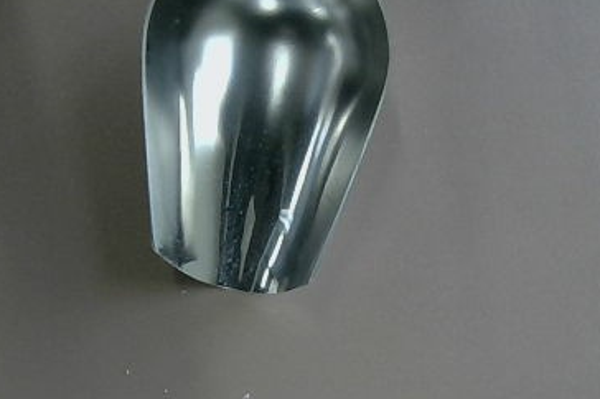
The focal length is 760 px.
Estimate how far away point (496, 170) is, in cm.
33.7
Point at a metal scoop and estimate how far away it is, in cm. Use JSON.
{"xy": [261, 121], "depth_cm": 31.2}
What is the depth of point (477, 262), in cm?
33.9
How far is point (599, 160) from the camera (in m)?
0.338
